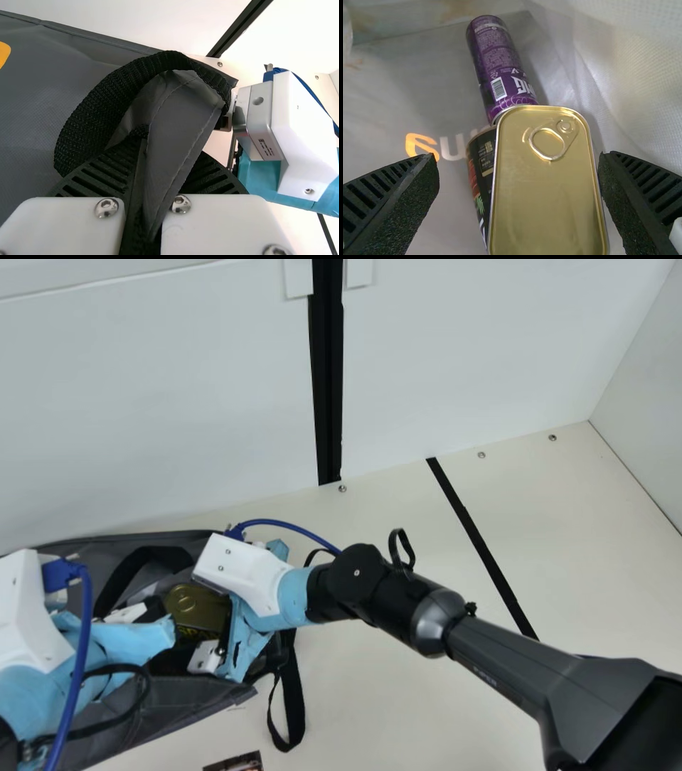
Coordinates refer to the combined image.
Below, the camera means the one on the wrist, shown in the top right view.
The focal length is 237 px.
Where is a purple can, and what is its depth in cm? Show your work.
Location: (501, 65)
Edges: (477, 74), (519, 56)
Apparent size = sqrt((519 - 477)^2 + (74 - 56)^2) = 46 px
True size: about 5.4 cm
Distance from the camera = focal length * true size / apparent size = 237 * 5.4 / 46 = 27.8 cm
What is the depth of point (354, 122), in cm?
28.2
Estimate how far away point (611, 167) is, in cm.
10.1
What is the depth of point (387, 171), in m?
0.093
